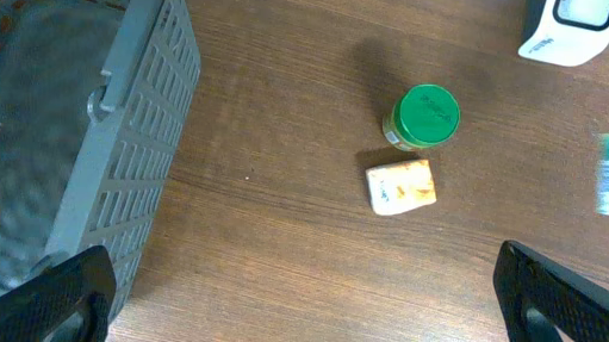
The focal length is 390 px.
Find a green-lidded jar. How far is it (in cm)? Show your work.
Position in the image: (421, 122)
Edges: (400, 98), (443, 141)
Size in the image = sqrt((443 - 400)**2 + (141 - 98)**2) = 61 px
Physical size ~ 6.5 cm
Distance from the camera = focal length * physical size / size in the image = 390 * 6.5 / 61 = 41.6 cm
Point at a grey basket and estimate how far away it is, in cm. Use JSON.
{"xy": [63, 57], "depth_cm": 48.4}
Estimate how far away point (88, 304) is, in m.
0.087
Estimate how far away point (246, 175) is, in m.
0.484
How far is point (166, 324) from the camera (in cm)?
45.1
